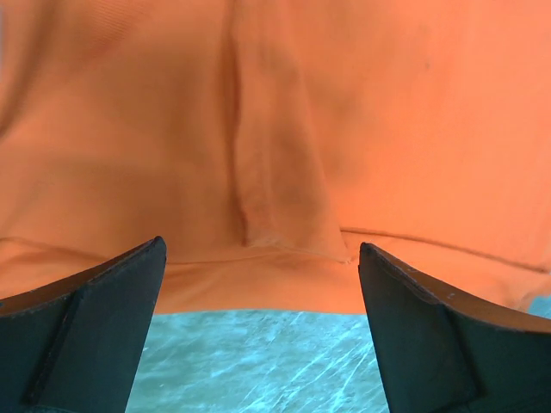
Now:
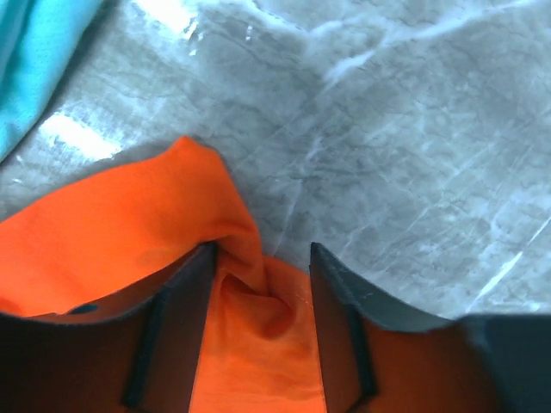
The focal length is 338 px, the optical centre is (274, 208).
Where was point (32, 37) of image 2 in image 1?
out of view
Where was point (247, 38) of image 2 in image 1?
out of view
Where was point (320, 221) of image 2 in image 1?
out of view
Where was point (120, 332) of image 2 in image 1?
on the gripper
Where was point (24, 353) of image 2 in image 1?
on the gripper
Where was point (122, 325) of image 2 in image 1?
on the gripper
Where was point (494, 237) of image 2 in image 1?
out of view
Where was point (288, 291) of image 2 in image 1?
out of view
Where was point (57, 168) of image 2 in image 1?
out of view
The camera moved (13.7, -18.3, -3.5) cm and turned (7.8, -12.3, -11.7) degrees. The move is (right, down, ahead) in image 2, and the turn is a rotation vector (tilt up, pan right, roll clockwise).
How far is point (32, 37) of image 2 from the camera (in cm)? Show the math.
Match in image 1: out of view, so can't triangulate
Depth by eye ≈ 9.7 cm
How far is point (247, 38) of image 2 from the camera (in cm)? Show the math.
Match in image 1: out of view, so can't triangulate
Depth by eye ≈ 12.0 cm
